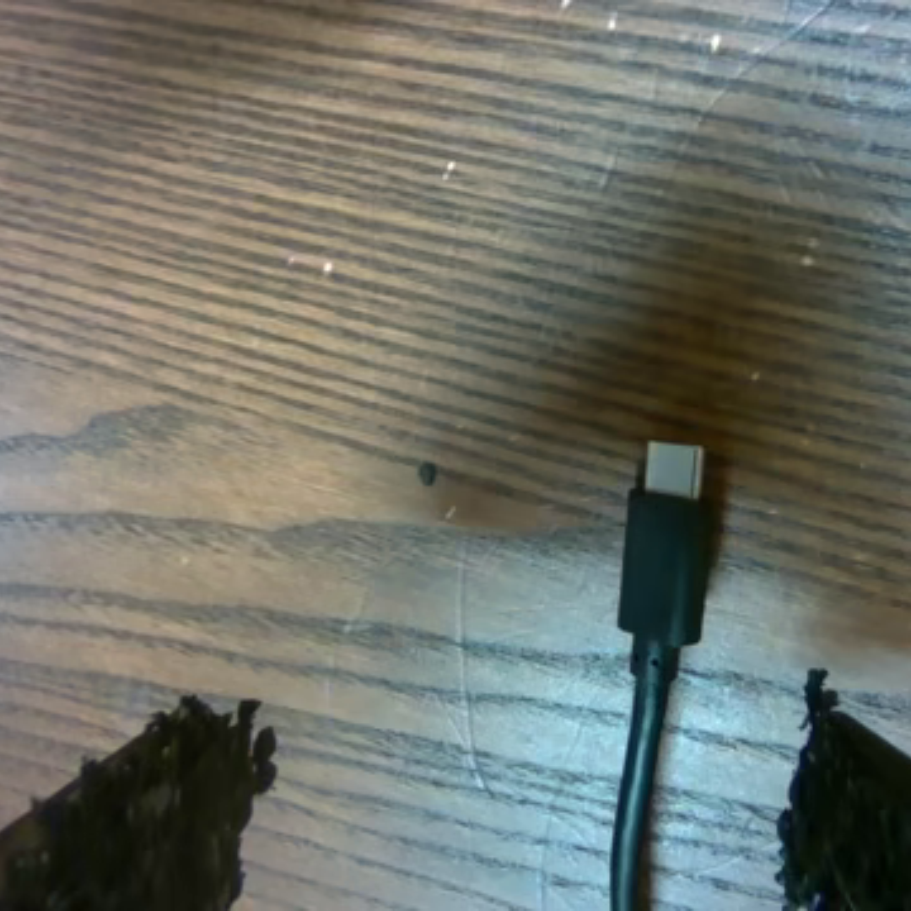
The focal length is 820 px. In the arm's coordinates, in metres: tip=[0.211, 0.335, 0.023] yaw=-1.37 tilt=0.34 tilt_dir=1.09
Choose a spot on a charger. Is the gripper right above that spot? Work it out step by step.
Charger: at (664, 570)
Going straight down, the gripper lands at: (586, 635)
Error right in the image: about 0.012 m
Error up in the image: about 0.015 m
Image right, in the arm's axes = (cos(yaw), sin(yaw)) = (cos(-1.37), sin(-1.37)) = (0.199, -0.980)
Image up, in the arm's axes = (-sin(yaw), cos(yaw)) = (0.980, 0.199)
Move = error right * image right + error up * image up = 0.012 * (0.199, -0.980) + 0.015 * (0.980, 0.199) = (0.017, -0.009) m
Goal = tip + move = (0.211, 0.335) + (0.017, -0.009) = (0.228, 0.326) m
Distance to move = sqrt(0.017^2 + (-0.009)^2) = 0.019 m
Lined up (within 0.02 m)? 0.019 < 0.02, so yes
